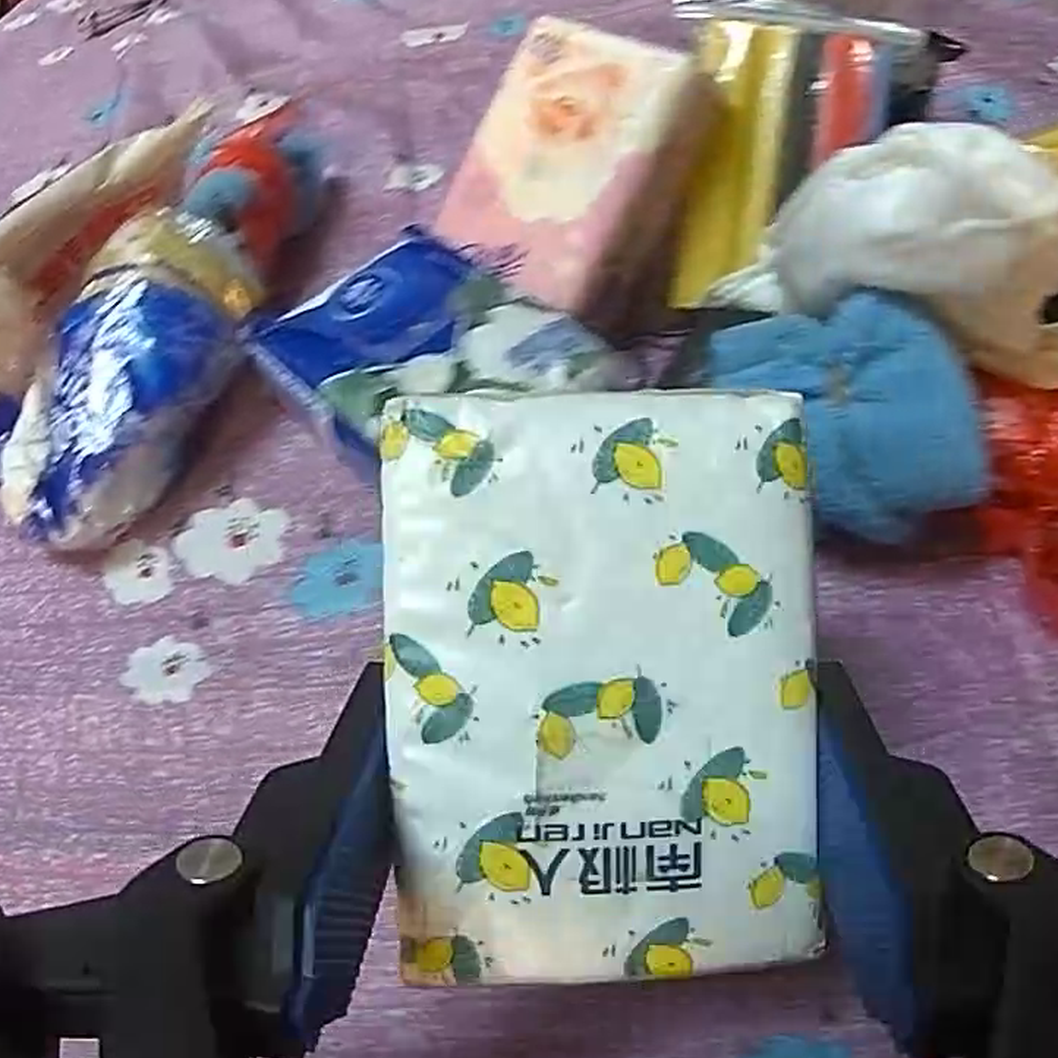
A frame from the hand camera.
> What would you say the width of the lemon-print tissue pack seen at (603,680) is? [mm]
50 mm.
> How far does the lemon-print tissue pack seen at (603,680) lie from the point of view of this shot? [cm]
10.0 cm.
